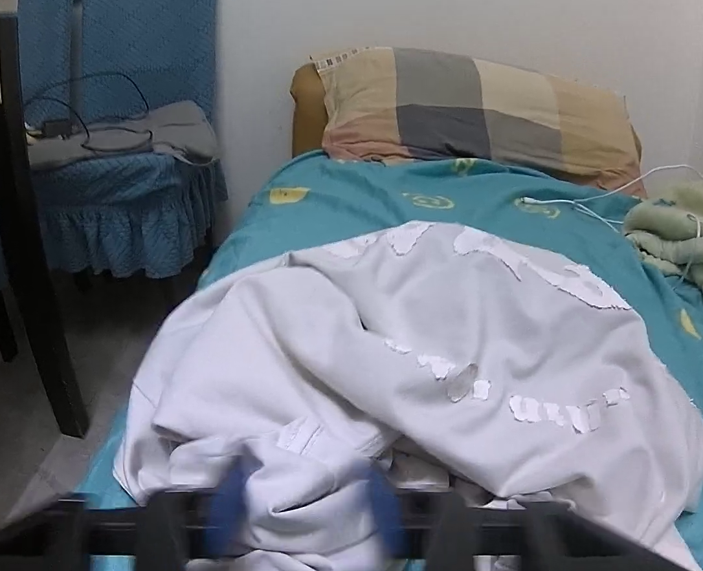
- What's the camera's distance to point (597, 357) in millimeters?
- ~212 mm
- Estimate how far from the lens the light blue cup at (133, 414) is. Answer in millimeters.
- not visible
- Where in the image do you see a crumpled white printed garment, and how far from the camera (in millimeters)?
- (406, 368), 187 mm
